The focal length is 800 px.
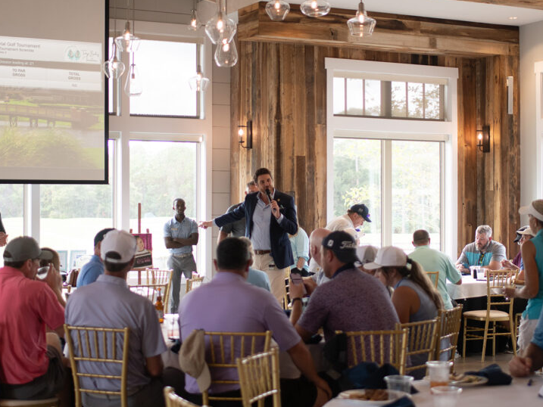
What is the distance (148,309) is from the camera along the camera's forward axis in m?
4.03

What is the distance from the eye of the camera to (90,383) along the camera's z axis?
13.5 feet

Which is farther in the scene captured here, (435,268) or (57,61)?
(57,61)

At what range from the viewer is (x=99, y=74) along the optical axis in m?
10.7

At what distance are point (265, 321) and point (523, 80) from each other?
9.30 m

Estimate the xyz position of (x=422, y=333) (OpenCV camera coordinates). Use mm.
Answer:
(821, 708, 4367)

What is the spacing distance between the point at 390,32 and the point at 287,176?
246 cm

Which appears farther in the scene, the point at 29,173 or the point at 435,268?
the point at 29,173

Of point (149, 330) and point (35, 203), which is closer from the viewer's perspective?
point (149, 330)

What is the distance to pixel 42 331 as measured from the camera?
4.35 metres

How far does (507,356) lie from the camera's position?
8.59 m

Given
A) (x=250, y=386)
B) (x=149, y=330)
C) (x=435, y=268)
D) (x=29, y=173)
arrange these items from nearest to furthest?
1. (x=250, y=386)
2. (x=149, y=330)
3. (x=435, y=268)
4. (x=29, y=173)

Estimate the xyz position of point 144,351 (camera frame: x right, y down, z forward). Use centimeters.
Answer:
(-64, 75, 405)

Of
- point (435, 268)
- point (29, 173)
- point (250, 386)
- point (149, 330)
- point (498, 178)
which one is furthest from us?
point (498, 178)

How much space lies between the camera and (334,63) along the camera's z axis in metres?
11.6

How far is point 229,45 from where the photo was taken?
21.1 feet

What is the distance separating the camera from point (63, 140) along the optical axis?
34.4ft

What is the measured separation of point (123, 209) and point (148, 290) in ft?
17.0

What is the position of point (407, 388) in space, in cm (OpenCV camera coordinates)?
(47, 64, 280)

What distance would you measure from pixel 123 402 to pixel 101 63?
7.51 metres

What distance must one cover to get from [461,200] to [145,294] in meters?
7.34

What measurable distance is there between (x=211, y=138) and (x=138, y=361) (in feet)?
25.7

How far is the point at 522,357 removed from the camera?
3.30 meters
